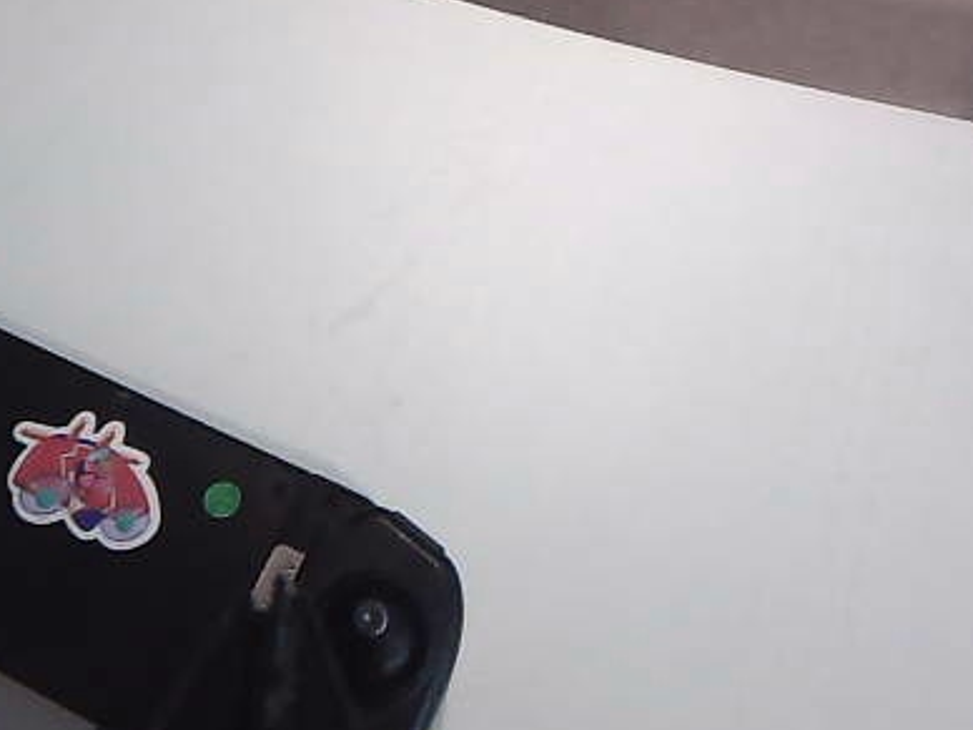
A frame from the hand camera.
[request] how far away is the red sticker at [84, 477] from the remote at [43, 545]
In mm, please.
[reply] 19 millimeters
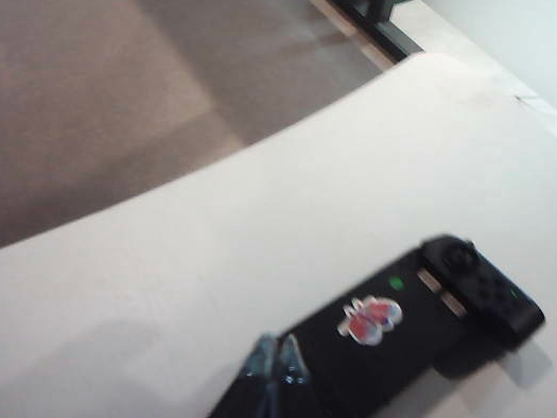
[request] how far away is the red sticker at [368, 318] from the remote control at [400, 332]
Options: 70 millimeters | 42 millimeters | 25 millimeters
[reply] 25 millimeters
